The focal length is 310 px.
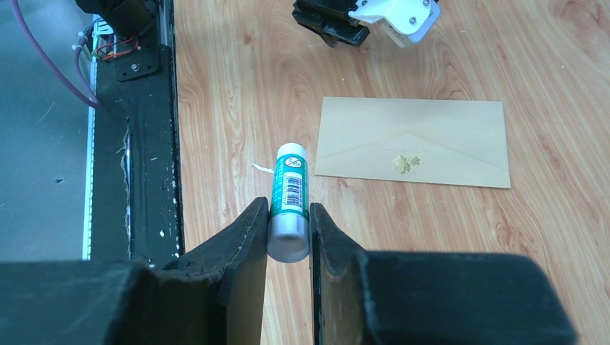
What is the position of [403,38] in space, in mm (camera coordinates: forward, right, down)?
(305, 101, -132)

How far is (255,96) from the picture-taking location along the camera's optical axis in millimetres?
428

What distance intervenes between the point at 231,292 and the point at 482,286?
55 millimetres

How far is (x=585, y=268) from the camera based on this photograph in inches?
12.12

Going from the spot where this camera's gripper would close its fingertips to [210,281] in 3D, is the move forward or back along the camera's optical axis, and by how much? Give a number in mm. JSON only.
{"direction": "back", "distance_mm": 92}

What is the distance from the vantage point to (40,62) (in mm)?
508

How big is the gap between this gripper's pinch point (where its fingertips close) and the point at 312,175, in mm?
232

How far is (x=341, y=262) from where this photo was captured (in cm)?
7.6

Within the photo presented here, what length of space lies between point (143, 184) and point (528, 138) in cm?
48.1

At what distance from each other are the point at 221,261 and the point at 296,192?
0.240ft

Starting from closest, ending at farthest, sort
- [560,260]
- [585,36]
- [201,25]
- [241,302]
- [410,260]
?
[410,260] → [241,302] → [560,260] → [585,36] → [201,25]

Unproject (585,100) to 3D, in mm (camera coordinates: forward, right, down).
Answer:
(360, 334, -82)

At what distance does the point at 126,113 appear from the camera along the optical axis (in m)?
0.45

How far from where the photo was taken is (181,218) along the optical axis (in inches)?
15.35

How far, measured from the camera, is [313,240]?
4.18 inches

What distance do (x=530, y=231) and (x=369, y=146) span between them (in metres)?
0.19

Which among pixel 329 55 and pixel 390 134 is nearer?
pixel 390 134

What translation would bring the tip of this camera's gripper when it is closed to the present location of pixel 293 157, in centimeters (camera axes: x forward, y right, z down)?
(2.3, 0.1, -2.6)

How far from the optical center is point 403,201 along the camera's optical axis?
354 mm

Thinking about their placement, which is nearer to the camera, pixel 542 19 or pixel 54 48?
pixel 542 19

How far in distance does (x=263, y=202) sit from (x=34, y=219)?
0.44m

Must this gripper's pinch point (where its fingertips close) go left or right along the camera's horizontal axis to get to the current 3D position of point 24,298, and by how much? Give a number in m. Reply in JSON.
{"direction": "left", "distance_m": 0.022}

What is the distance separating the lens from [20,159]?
452 millimetres

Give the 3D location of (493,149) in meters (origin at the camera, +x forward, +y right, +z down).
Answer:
(0.356, 0.223, -0.024)

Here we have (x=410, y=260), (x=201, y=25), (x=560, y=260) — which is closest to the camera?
(x=410, y=260)

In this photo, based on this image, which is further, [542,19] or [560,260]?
[542,19]

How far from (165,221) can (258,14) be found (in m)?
0.34
